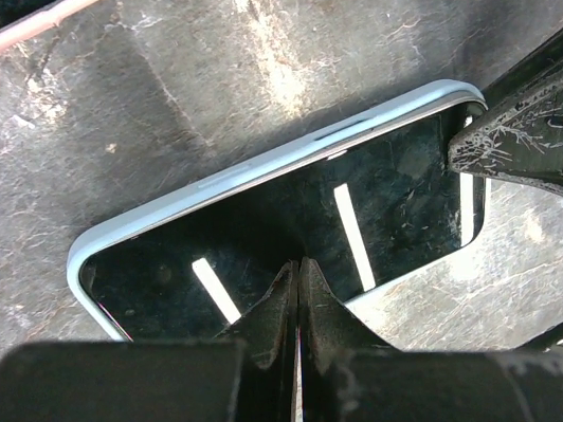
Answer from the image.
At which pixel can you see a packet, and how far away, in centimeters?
I can't spot any packet.
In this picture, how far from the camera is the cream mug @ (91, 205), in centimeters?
I'd need a view that shows the cream mug, and this one doesn't.
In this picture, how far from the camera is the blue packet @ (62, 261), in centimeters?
I don't see the blue packet anywhere in the frame.
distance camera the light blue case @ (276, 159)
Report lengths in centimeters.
About 13 centimetres.
